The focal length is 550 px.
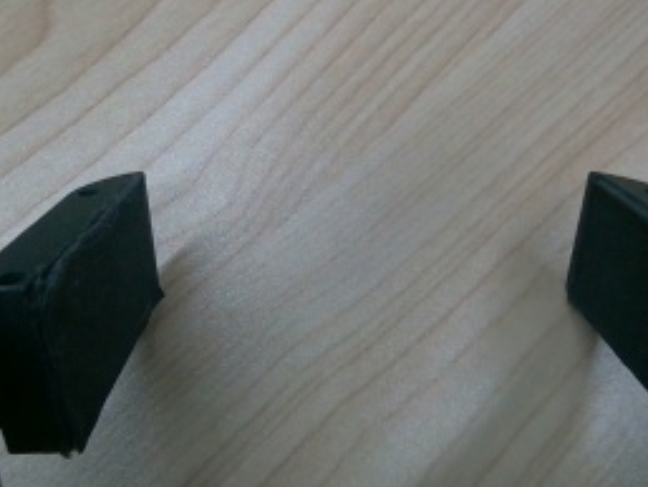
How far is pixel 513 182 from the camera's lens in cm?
11.3

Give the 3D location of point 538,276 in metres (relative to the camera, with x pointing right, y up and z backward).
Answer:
(0.041, -0.006, -0.105)

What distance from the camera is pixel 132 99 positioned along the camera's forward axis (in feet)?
0.393

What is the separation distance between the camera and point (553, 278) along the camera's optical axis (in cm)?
10.5

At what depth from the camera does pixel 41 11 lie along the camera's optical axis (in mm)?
129

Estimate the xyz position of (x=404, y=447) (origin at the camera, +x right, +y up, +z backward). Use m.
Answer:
(0.014, -0.035, -0.094)

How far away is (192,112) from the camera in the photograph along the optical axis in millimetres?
119

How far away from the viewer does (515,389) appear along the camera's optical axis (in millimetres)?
98

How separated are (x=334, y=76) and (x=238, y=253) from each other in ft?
0.152

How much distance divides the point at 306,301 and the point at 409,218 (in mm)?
27

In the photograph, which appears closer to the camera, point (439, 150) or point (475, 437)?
point (475, 437)

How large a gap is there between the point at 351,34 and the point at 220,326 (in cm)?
7.4

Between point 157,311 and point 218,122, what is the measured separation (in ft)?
0.138

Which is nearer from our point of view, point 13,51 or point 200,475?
point 200,475

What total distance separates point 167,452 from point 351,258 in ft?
0.155

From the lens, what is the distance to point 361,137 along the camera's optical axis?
0.382 feet

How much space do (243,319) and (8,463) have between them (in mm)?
45

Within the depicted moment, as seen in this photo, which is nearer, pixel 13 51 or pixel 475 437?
pixel 475 437

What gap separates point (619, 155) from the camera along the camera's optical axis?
4.54 inches

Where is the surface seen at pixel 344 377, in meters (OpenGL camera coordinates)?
(0.004, -0.024, -0.098)

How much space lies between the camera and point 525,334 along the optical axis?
10.1 centimetres
